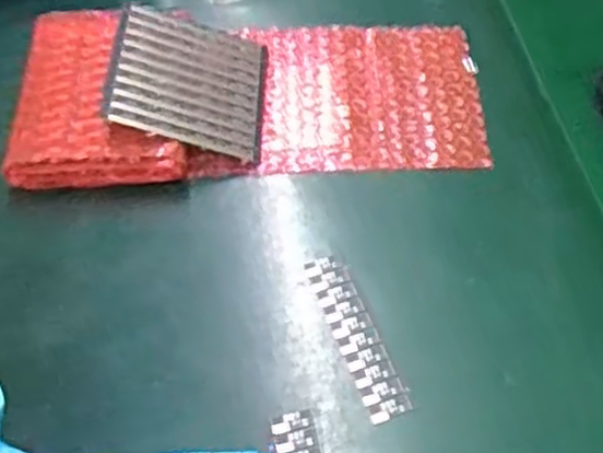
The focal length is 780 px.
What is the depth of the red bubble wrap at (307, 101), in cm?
46.9
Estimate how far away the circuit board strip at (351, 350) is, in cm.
39.6
